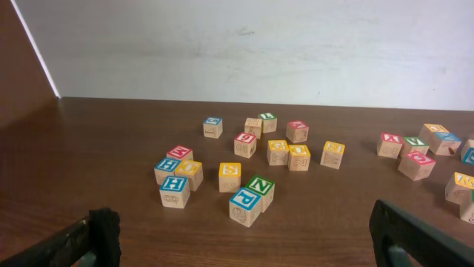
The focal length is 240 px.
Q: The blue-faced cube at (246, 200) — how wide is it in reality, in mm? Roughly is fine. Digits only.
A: 41
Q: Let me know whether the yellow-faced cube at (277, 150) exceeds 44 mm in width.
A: Nope.
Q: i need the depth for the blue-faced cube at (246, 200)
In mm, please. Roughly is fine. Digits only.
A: 290
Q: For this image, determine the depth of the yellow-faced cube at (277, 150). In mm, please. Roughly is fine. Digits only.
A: 383
